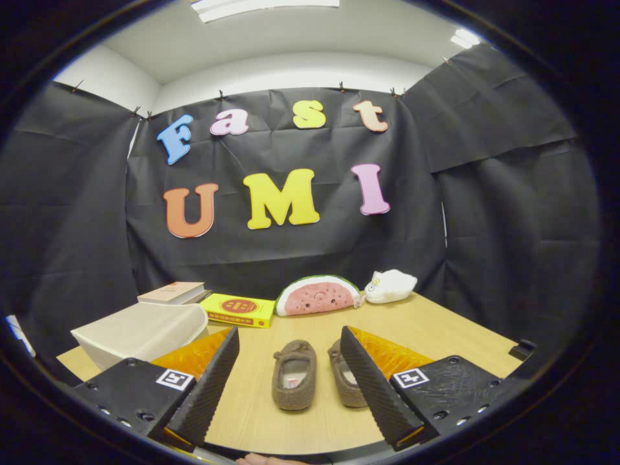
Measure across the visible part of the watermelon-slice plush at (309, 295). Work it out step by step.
Real span ~ 28.5 cm
Edges: (277, 299), (358, 290)
Span in pixels = sqrt((358 - 277)**2 + (299 - 290)**2) = 81 px
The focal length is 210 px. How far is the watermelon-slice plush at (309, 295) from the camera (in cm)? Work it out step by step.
Distance from the camera = focal length * real span / span in pixels = 210 * 28.5 / 81 = 73.9 cm
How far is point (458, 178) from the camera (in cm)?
79.4
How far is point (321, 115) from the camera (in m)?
1.05
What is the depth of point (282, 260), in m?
1.00
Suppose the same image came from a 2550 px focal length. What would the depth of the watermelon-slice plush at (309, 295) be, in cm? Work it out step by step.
Distance from the camera = focal length * real span / span in pixels = 2550 * 28.5 / 81 = 897.2 cm
